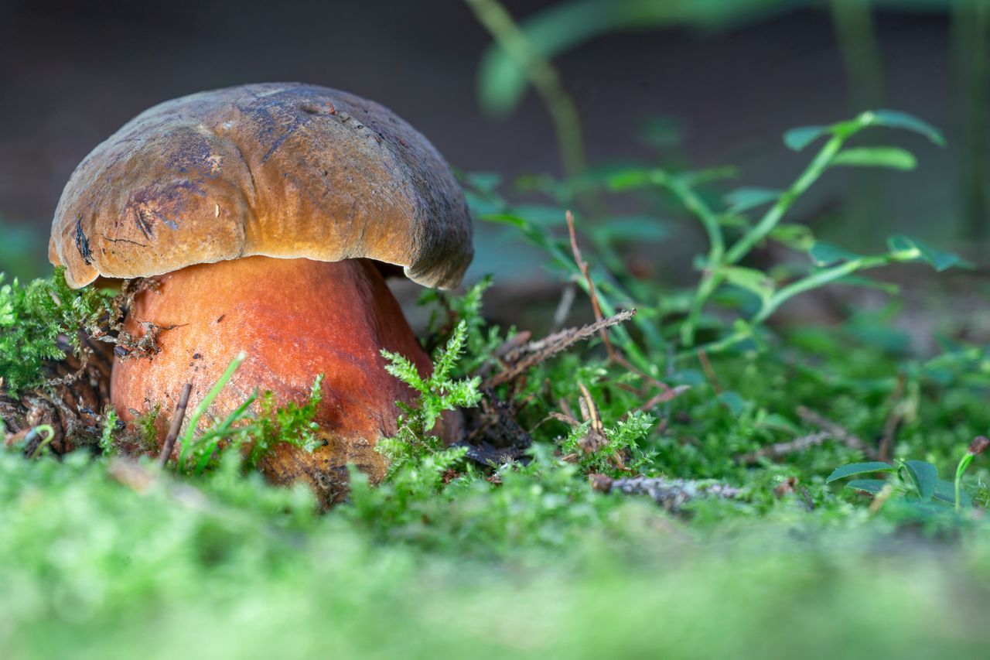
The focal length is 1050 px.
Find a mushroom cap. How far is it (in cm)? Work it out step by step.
Pixel: (262, 187)
Endpoints: (63, 193), (459, 187)
Apparent size = sqrt((459 - 63)**2 + (193 - 187)**2) = 396 px
Real size ~ 7.8 cm
Distance = focal length * real size / apparent size = 1050 * 7.8 / 396 = 20.7 cm
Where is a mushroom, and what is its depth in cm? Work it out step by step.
Pixel: (268, 256)
Endpoints: (108, 140), (426, 371)
Apparent size = sqrt((426 - 108)**2 + (371 - 140)**2) = 393 px
Real size ~ 8.1 cm
Distance = focal length * real size / apparent size = 1050 * 8.1 / 393 = 21.6 cm
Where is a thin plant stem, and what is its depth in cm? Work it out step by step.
Pixel: (760, 230)
Endpoints: (681, 341), (859, 119)
Apparent size = sqrt((859 - 681)**2 + (341 - 119)**2) = 285 px
Real size ~ 8.1 cm
Distance = focal length * real size / apparent size = 1050 * 8.1 / 285 = 29.8 cm
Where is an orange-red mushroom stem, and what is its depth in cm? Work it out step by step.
Pixel: (278, 355)
Endpoints: (129, 319), (411, 394)
Apparent size = sqrt((411 - 129)**2 + (394 - 319)**2) = 292 px
Real size ~ 6.2 cm
Distance = focal length * real size / apparent size = 1050 * 6.2 / 292 = 22.3 cm
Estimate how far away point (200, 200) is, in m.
0.201
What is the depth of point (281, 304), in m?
0.224
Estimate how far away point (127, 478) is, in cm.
16.8
